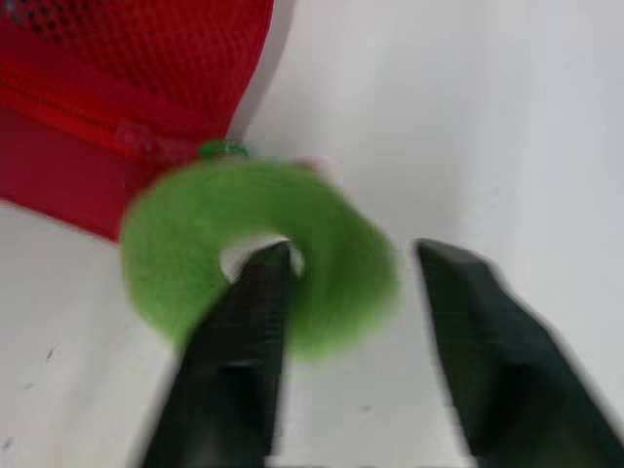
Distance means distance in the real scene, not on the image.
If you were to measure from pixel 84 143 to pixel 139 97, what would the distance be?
0.086 ft

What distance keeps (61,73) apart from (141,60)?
27 millimetres

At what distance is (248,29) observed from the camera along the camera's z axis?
6.12 inches

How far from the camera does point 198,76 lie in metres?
0.147

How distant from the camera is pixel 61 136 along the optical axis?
0.416 feet

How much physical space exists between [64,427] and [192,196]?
0.089m

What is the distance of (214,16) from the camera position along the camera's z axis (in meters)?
0.150

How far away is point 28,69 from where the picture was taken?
0.127 metres

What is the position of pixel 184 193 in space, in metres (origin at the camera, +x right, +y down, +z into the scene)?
(-0.036, -0.011, 0.106)

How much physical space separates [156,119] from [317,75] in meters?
0.074

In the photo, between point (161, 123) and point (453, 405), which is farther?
point (161, 123)

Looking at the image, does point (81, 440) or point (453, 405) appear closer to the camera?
point (453, 405)

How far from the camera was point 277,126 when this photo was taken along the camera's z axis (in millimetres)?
162

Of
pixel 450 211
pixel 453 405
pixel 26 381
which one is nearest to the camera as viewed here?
pixel 453 405

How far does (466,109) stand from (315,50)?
84mm

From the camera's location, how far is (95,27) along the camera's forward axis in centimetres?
13.6

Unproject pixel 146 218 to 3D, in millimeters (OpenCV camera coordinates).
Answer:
(-47, -4, 105)

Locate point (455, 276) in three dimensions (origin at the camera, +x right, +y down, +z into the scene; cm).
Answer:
(2.9, 0.9, 7.7)

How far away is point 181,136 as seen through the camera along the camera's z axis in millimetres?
140

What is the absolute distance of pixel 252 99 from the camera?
160 millimetres

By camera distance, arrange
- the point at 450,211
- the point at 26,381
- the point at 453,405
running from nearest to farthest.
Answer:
the point at 453,405
the point at 26,381
the point at 450,211

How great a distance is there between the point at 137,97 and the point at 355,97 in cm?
9.2
